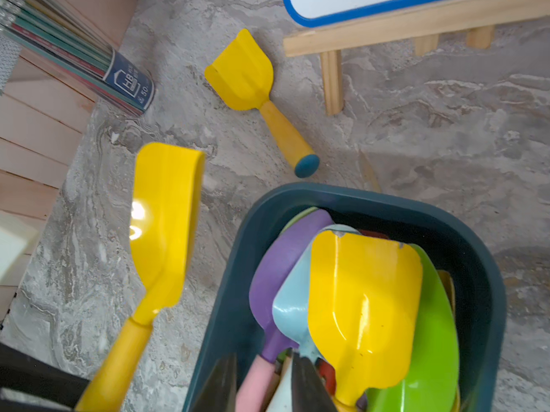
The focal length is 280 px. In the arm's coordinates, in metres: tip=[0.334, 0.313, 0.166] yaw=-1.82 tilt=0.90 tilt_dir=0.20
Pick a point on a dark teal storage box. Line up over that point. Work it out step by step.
Dark teal storage box: pixel (359, 195)
Where the gripper would land: (344, 344)
Gap right in the image ≈ 0.021 m
Gap up in the image ≈ 0.085 m
Image right, in the arm's axes = (cos(yaw), sin(yaw)) = (cos(-1.82), sin(-1.82)) = (-0.247, -0.969)
Image up, in the arm's axes = (-sin(yaw), cos(yaw)) = (0.969, -0.247)
Move = gap right × image right + gap up × image up = 0.021 × (-0.247, -0.969) + 0.085 × (0.969, -0.247) = (0.077, -0.041) m
Goal = tip + move = (0.334, 0.313) + (0.077, -0.041) = (0.411, 0.272) m
Distance to move = √(0.077² + (-0.041)²) = 0.087 m
Already lined up (within 0.02 m)? 0.087 ≥ 0.02, so no
